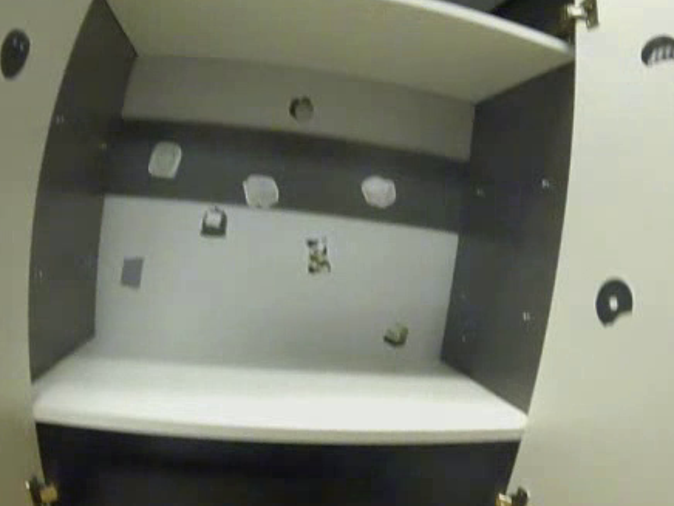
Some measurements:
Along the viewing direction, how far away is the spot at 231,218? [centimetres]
62.7 centimetres

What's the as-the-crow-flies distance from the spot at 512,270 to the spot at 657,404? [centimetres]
27.4 centimetres

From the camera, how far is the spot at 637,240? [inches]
13.0 inches

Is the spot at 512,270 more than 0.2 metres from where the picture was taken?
yes

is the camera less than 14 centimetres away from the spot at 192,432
no

